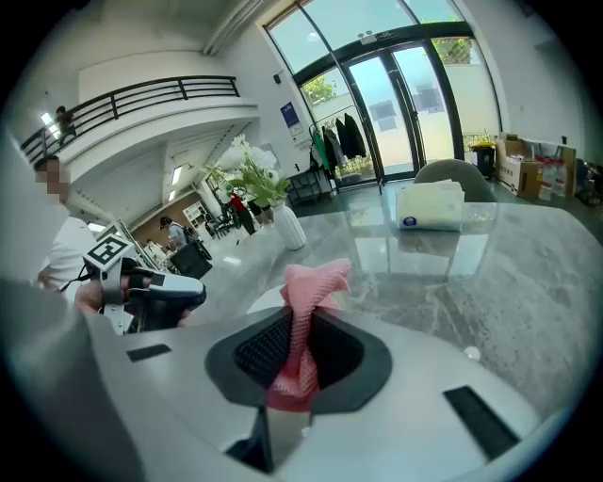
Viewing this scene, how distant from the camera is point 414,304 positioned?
0.152 metres

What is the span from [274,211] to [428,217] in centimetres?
33.3

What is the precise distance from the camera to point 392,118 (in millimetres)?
1748

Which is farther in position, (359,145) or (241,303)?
(359,145)

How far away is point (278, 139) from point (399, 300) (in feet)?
11.519

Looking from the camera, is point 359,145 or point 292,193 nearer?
point 359,145

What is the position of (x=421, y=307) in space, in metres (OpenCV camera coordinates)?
(0.160, 0.093, 0.143)

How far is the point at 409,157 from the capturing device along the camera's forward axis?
2006 mm

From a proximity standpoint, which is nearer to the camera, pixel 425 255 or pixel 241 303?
pixel 425 255

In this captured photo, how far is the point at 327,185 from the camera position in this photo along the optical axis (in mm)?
2913

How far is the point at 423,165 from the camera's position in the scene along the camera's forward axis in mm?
1916

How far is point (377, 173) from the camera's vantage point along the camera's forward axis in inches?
92.48

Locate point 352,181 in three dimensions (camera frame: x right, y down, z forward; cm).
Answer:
(114.9, -125.6, 292.7)

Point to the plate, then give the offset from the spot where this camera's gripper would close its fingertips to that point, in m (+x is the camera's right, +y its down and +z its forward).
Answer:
(263,299), offset (-0.066, 0.068, 0.150)

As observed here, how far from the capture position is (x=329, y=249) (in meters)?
0.331

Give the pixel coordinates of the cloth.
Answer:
(311, 282)

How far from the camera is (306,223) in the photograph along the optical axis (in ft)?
1.651

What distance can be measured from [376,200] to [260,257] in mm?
2161

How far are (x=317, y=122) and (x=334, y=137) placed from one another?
489 mm
